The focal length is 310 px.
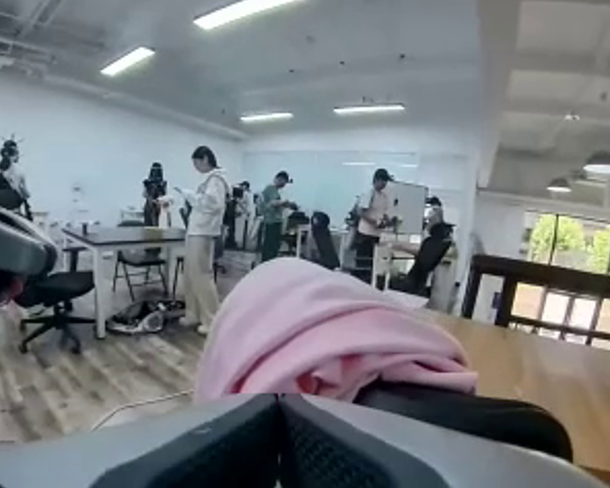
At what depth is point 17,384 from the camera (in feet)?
4.263

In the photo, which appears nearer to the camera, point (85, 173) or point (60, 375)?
point (60, 375)

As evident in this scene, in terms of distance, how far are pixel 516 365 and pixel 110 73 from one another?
5218mm

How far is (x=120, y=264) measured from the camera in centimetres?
345.3

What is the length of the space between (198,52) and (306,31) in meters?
1.962

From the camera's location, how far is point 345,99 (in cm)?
581.1

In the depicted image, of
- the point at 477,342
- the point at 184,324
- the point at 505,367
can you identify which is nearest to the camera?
the point at 505,367

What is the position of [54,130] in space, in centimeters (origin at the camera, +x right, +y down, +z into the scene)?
(-396.2, -182.5, 392.5)

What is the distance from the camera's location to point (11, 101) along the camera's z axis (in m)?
3.296

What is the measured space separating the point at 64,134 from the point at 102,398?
465.0 centimetres

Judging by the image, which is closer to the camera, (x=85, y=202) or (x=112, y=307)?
(x=112, y=307)

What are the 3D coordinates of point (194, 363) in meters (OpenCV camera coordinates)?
(-0.765, 0.843, 2.022)

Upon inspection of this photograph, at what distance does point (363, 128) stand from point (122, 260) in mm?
4926

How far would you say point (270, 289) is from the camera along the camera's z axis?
0.256 meters

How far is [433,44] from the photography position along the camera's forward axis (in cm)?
398.5

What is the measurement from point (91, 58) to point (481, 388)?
20.442 ft

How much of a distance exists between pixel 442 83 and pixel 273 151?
3572mm

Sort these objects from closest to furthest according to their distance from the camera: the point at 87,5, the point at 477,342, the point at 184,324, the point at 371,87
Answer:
the point at 477,342
the point at 184,324
the point at 87,5
the point at 371,87

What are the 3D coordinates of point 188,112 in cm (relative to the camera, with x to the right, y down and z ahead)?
(-227.7, -262.1, 562.5)

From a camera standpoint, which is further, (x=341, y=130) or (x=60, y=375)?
(x=341, y=130)

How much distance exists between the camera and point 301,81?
5.744 meters

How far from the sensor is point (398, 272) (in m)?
3.415

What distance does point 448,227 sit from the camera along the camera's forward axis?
9.670ft
